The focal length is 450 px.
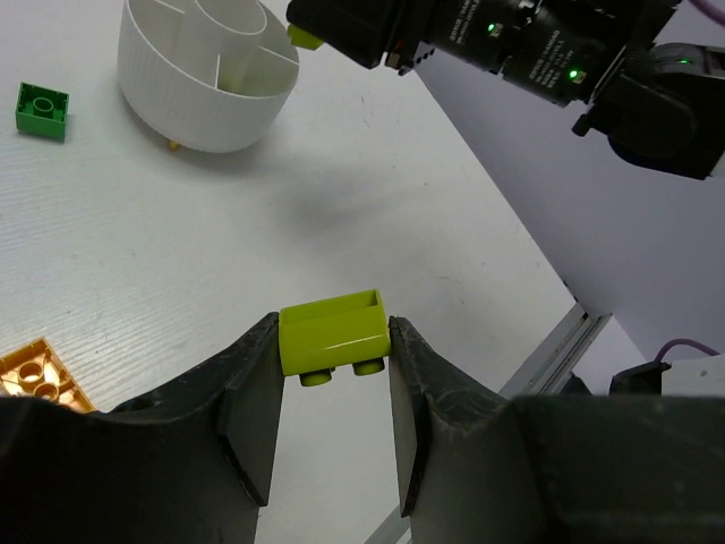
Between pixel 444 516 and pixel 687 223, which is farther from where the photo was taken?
pixel 687 223

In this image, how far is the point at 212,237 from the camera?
39.7cm

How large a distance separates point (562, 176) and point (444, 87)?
24.4 cm

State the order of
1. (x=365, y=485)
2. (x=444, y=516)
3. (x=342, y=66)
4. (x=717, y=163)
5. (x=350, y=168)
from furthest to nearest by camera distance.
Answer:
(x=342, y=66), (x=350, y=168), (x=365, y=485), (x=717, y=163), (x=444, y=516)

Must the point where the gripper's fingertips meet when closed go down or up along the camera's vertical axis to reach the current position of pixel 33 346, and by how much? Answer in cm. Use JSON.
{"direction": "down", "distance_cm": 2.7}

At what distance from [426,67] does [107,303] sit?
2.137 ft

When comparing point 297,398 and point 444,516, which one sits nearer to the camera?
point 444,516

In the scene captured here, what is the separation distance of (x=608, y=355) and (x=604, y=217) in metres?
0.207

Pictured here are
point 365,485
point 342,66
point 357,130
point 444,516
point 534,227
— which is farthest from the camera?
point 534,227

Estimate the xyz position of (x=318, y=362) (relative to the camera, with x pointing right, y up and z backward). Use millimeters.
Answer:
(-10, -24, -125)

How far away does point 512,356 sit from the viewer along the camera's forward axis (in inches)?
21.45

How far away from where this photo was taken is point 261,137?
1.453ft

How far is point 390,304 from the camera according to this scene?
0.476 m

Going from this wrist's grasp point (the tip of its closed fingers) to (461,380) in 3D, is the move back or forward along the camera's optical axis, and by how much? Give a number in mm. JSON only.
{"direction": "back", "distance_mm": 59}

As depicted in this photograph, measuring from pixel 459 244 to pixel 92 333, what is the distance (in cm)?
43.0

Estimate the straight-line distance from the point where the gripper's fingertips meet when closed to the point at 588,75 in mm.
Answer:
233

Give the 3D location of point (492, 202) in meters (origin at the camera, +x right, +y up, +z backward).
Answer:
(0.210, 0.112, -0.674)

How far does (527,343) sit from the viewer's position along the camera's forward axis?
571 mm

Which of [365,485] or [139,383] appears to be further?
[365,485]

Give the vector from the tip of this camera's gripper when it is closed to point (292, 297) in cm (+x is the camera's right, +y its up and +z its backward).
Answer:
(-5.2, -0.3, -26.5)

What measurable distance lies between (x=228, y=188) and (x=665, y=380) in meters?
0.448

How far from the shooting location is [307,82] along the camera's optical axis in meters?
0.562

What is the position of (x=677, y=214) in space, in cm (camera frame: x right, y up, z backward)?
(44.3, 8.4, -60.1)

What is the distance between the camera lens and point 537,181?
70.8 centimetres

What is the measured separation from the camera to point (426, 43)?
0.299m

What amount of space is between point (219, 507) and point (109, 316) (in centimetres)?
29.4

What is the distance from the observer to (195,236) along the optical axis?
38.8 centimetres
